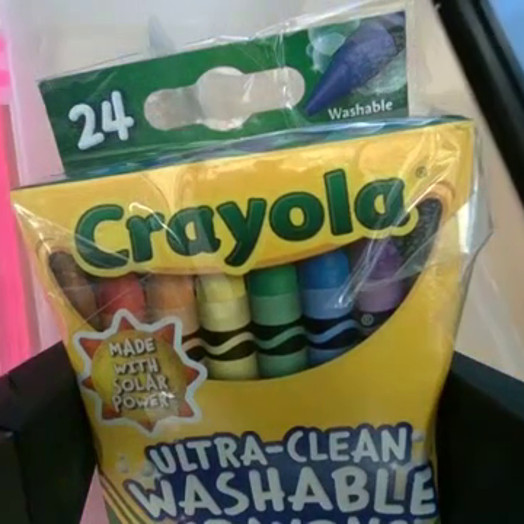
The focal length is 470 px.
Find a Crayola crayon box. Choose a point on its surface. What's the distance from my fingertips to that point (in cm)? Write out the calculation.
Where the fingertips would meet: pixel (256, 349), depth ≈ 11.0 cm
Crayola crayon box: pixel (255, 264), depth ≈ 7.0 cm
Ahead = object depth - fingertip depth = 7.0 - 11.0 = -4.0 cm
Right of the fingertips ≈ -0.4 cm
Down from the fingertips ≈ -1.9 cm
Total distance = sqrt(ahead^2 + right^2 + down^2) = sqrt((-4.0)^2 + (-0.4)^2 + (-1.9)^2) = 4.4 cm
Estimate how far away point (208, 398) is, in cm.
7.5
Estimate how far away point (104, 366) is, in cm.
7.6
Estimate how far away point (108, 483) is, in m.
0.081
